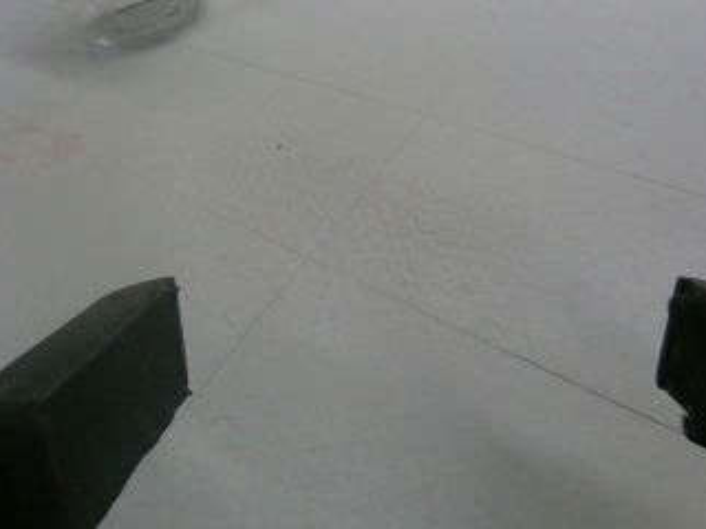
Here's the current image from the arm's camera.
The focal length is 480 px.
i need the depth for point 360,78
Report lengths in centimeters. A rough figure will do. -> 25
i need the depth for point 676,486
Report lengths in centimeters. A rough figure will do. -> 12
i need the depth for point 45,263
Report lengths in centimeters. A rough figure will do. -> 20
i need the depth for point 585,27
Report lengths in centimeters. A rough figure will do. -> 25
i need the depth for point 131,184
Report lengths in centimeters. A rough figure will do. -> 22
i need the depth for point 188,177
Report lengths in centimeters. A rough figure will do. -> 22
